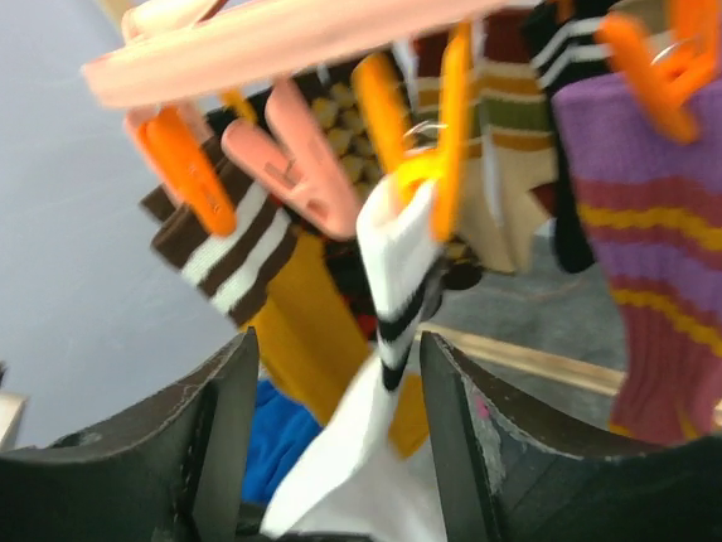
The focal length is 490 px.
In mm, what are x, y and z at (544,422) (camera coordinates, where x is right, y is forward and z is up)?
(30, 81, -25)

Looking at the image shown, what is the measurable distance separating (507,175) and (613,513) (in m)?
0.50

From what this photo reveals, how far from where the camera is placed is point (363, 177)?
0.48 m

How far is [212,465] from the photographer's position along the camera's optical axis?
96 mm

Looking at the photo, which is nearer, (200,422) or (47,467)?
(47,467)

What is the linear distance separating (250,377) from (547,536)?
91 mm

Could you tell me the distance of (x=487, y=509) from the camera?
0.08 m

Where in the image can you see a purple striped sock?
[664,261]

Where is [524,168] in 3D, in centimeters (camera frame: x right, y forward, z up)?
(16.4, 49.9, 10.3)

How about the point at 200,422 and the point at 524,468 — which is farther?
the point at 200,422

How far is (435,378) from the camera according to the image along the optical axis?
0.417 feet

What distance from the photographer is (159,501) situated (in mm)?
69

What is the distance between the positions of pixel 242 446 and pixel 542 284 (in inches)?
24.20

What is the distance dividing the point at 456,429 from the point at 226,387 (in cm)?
5.1

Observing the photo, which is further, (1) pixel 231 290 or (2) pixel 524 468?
(1) pixel 231 290

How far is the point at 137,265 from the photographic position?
653 mm

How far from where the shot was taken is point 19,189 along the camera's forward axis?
0.54 meters

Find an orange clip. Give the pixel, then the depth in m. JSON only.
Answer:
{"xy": [431, 161], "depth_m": 0.144}

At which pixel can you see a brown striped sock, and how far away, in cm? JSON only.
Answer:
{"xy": [221, 245], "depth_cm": 22.4}

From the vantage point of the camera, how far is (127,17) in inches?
11.00
